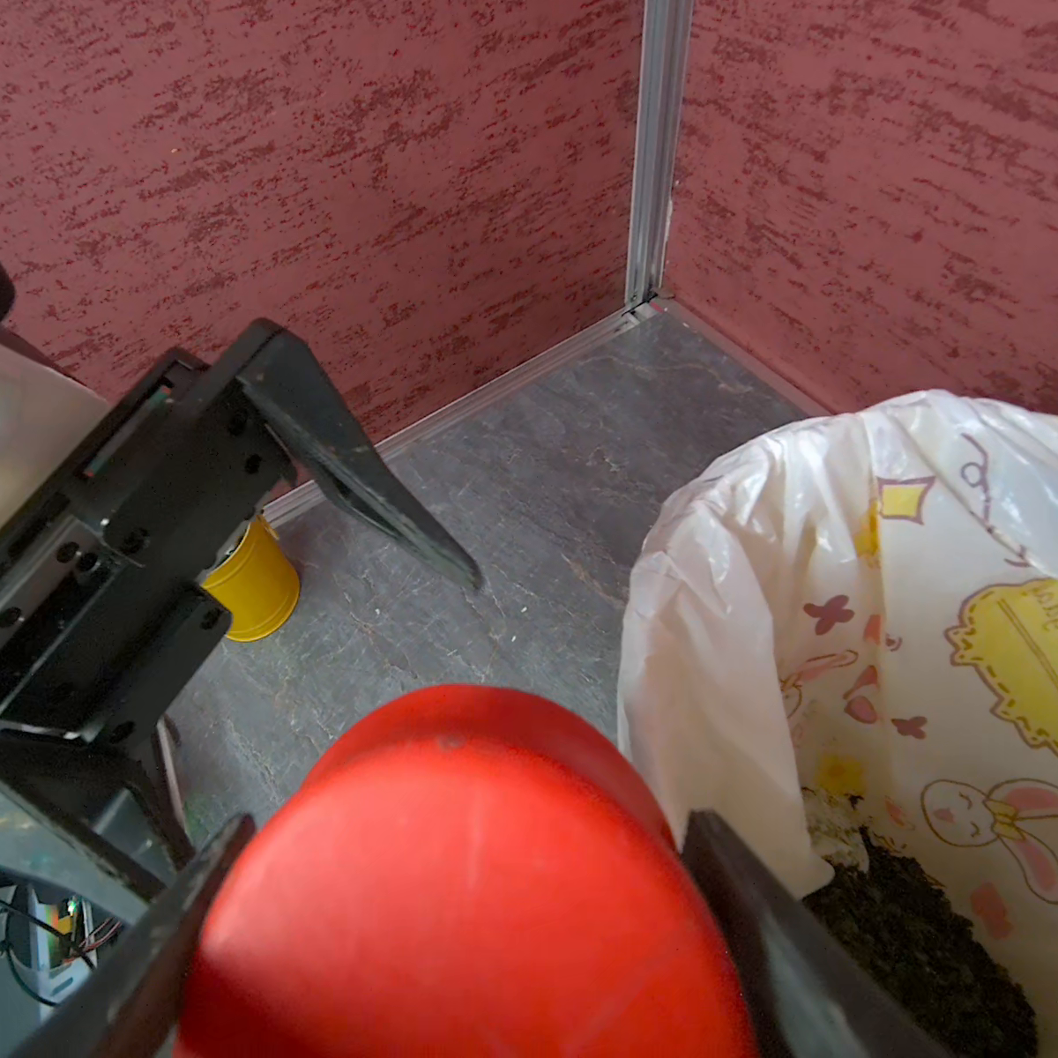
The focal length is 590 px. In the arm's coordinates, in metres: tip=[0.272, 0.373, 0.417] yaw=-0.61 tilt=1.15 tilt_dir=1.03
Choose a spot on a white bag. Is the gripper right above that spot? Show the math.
White bag: at (935, 622)
Going straight down, the gripper lands at: (467, 857)
Error right in the image ≈ 0.187 m
Error up in the image ≈ 0.116 m
Image right, in the arm's axes = (cos(yaw), sin(yaw)) = (cos(-0.61), sin(-0.61)) = (0.820, -0.573)
Image up, in the arm's axes = (-sin(yaw), cos(yaw)) = (0.573, 0.820)
Move = error right × image right + error up × image up = 0.187 × (0.820, -0.573) + 0.116 × (0.573, 0.820) = (0.220, -0.012) m
Target = tip + move = (0.272, 0.373) + (0.220, -0.012) = (0.492, 0.361) m
Distance to move = √(0.220² + (-0.012)²) = 0.220 m
Lined up (within 0.02 m)? 0.220 ≥ 0.02, so no
